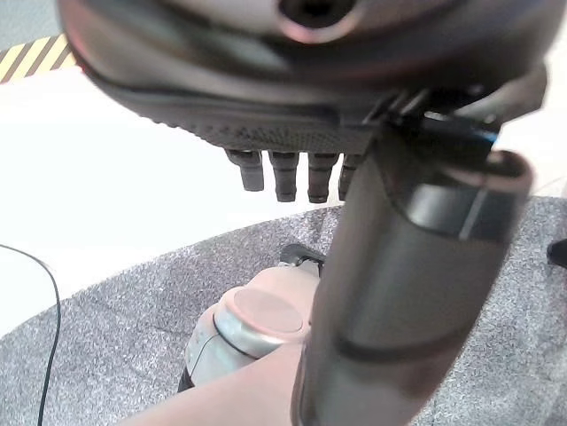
lens-to-point at (291, 366) distance (centimetres)	15.7
lens-to-point at (518, 335) distance (centimetres)	52.0
lens-to-point at (382, 351) distance (centimetres)	6.9
lens-to-point at (40, 248) distance (centimetres)	53.8
